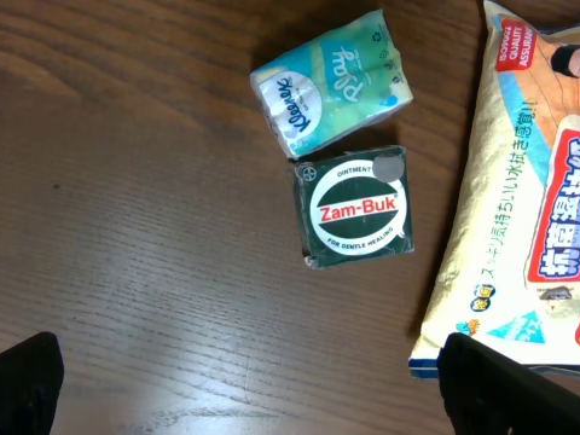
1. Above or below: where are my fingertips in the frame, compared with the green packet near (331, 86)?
Below
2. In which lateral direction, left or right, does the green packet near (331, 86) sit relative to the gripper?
Right
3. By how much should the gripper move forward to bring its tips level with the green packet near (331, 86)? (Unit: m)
0.142 metres
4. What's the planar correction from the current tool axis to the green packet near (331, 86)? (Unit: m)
Right by 0.044 metres, up by 0.044 metres
